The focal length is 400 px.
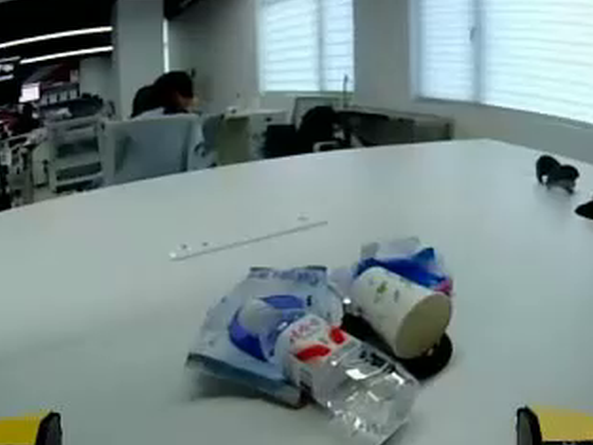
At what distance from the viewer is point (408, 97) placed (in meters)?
2.97

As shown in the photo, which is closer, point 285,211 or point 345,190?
point 285,211

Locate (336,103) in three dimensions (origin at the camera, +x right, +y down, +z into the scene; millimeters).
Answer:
(365, -1078, 3511)

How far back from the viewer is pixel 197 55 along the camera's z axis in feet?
19.17

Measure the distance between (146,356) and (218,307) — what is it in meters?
0.10

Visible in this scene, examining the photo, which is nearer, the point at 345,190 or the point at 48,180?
the point at 345,190

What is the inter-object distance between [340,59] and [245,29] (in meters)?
1.83

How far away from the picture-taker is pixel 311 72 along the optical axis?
3.98 m

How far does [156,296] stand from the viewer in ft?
1.59

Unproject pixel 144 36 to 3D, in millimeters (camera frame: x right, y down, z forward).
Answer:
(-2167, -2753, 5134)

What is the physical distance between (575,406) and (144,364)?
1.366 ft

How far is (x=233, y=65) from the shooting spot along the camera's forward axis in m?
5.12

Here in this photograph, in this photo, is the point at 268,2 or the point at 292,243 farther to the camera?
the point at 268,2

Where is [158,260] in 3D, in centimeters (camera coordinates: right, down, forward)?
(-21.2, 5.7, 59.0)

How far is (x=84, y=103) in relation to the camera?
5123 millimetres

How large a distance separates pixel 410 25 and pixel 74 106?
15.498ft

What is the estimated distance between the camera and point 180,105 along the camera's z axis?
2.02 meters

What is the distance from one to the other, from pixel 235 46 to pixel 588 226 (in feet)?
16.82

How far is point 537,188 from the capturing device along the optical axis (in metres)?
1.00

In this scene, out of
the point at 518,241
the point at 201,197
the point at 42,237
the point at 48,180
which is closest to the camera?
the point at 518,241

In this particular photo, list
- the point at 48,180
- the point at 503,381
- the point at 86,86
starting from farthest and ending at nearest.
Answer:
the point at 86,86, the point at 48,180, the point at 503,381

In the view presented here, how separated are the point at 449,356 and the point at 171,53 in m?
7.30

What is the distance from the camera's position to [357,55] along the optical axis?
331.4 cm
